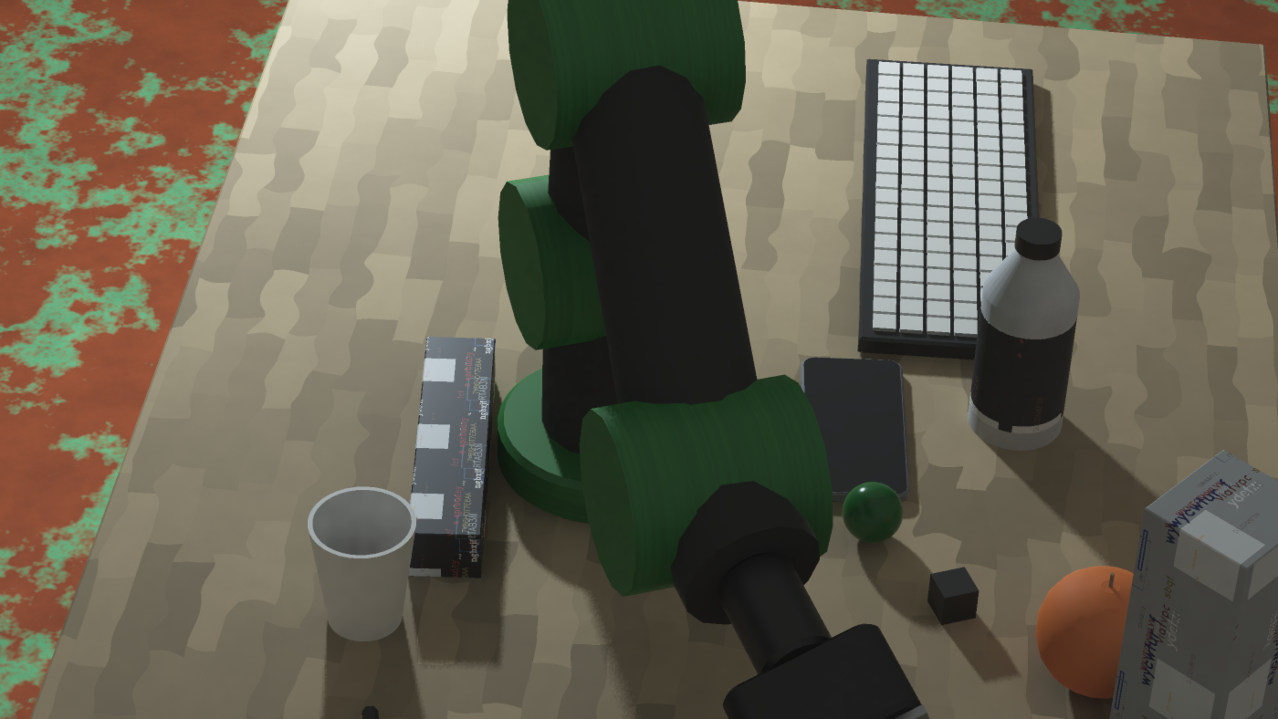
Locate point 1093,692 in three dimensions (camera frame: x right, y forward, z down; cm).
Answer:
(27.8, 202.4, 20.4)

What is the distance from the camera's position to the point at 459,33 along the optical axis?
8.605ft

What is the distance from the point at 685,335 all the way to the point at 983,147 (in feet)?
2.179

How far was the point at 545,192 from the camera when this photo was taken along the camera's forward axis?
2.069 meters

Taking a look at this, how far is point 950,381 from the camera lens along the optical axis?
7.527 feet

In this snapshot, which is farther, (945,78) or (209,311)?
(945,78)

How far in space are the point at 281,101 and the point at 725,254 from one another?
71.1cm

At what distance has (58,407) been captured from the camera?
10.513 feet

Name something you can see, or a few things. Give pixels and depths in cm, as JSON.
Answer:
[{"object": "phone", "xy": [860, 421], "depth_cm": 224.5}, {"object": "cup", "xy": [362, 559], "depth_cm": 201.7}]

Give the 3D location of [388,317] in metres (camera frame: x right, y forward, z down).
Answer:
(-0.177, 2.332, -0.029)

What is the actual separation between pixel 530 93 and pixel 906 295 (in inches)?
17.57

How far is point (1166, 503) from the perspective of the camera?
1.894m

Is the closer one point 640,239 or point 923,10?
point 640,239

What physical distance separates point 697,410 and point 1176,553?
0.940ft

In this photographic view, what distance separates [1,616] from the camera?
2972 mm

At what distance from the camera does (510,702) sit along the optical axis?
6.675ft

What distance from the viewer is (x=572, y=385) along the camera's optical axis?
84.02 inches

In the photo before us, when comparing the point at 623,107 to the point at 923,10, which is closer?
the point at 623,107
